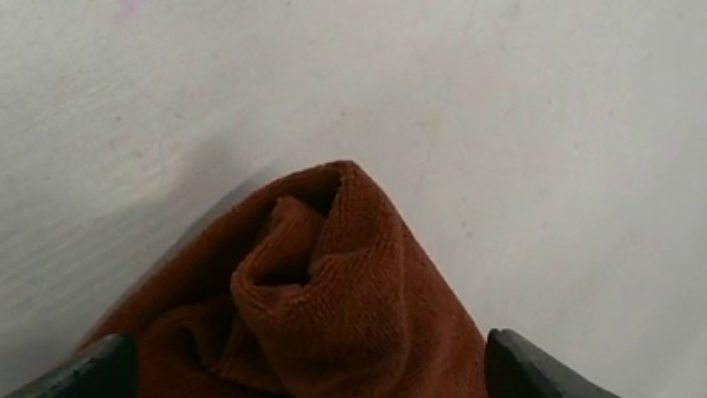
Q: Looking down the gripper's axis, how far ahead of the tips is the towel seen at <324, 309>?
A: 0.6 inches
